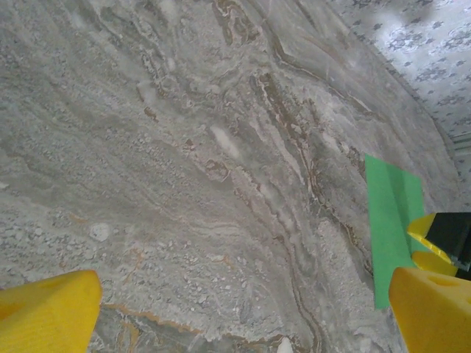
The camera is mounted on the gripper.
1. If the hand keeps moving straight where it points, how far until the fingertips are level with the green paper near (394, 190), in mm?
311 mm from the fingertips.
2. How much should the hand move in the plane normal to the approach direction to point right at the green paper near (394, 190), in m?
Move the gripper 0.227 m right and 0.131 m down.
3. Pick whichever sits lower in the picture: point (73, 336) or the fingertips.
Point (73, 336) is lower in the picture.
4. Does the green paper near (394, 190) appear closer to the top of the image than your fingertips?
Yes.
